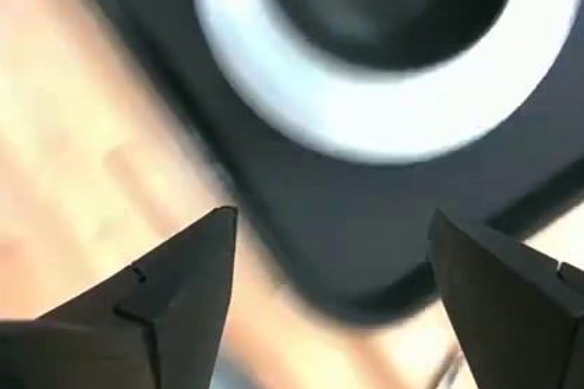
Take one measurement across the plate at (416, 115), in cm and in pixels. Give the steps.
Actual size: about 24.7 cm
Opposite edges: (205, 34), (567, 34)
Apparent size = 567 - 205 = 362 px
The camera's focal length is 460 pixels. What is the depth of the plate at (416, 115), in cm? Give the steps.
Depth = focal length * actual size / apparent size = 460 * 24.7 / 362 = 31.4 cm
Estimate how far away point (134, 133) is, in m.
0.33
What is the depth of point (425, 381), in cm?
36.1
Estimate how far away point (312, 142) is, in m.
0.33
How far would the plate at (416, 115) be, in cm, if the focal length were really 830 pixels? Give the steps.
Depth = focal length * actual size / apparent size = 830 * 24.7 / 362 = 56.6 cm
